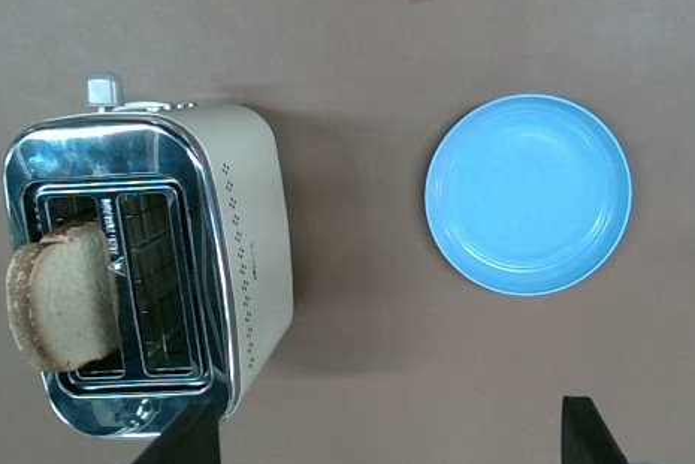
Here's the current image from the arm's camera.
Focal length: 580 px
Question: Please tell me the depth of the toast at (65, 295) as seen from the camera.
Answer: About 39.6 centimeters

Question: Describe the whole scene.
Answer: A shiny metal toaster with cream sides stands on the left of a plain grey-brown surface, with a slice of bread sticking out of one slot. An empty round blue plate lies to the right. Two dark gripper fingers show at the bottom edge.

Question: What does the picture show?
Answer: The picture shows a toaster holding a slice of bread beside an empty blue plate, seen from above a gripper.

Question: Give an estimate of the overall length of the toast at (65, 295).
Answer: About 9.8 centimeters

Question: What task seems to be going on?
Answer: Moving bread between toaster and plate

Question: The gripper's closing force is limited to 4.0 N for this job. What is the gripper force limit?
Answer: 4.0 N

